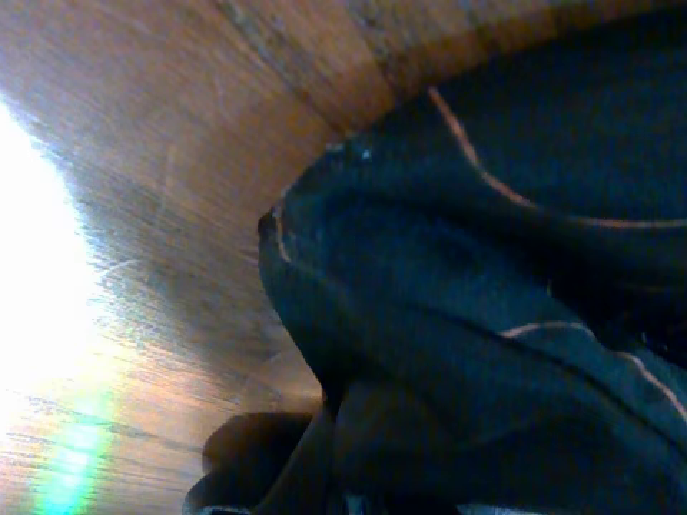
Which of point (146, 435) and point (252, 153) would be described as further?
point (146, 435)

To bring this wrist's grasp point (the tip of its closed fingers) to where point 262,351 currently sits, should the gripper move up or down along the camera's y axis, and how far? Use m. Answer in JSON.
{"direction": "up", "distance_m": 0.019}

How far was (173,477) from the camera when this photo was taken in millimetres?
114

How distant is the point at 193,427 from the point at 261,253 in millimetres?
55

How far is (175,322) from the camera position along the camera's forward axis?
2.67 inches

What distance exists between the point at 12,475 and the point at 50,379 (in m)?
0.047

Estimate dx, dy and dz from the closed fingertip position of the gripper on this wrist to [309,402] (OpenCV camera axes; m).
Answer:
(-0.007, -0.006, -0.005)

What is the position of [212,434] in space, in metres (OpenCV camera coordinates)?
(-0.028, 0.037, 0.098)

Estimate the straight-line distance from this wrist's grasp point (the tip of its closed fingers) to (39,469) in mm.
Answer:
69

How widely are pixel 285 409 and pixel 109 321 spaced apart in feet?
0.132

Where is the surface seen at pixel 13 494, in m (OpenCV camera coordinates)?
(-0.079, 0.056, 0.111)

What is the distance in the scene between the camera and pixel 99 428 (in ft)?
0.296

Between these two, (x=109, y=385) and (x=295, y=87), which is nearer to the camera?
(x=295, y=87)

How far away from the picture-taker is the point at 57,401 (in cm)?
8.0

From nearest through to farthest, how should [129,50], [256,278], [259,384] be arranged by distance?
[129,50] < [256,278] < [259,384]

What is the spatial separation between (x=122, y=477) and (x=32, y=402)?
0.042 meters

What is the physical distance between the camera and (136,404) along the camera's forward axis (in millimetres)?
85

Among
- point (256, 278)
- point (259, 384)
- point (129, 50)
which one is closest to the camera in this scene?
point (129, 50)

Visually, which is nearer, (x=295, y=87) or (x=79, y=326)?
(x=295, y=87)

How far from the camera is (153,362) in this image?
0.075 metres

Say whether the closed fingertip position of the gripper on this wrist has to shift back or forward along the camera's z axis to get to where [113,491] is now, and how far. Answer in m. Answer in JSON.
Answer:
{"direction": "forward", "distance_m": 0.022}

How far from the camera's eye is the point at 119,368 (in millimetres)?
75

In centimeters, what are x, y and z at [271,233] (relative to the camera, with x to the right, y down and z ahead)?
(-0.8, -0.3, 5.4)

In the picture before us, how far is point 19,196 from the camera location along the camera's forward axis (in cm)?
4.9

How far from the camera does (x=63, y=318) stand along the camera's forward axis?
0.064 m
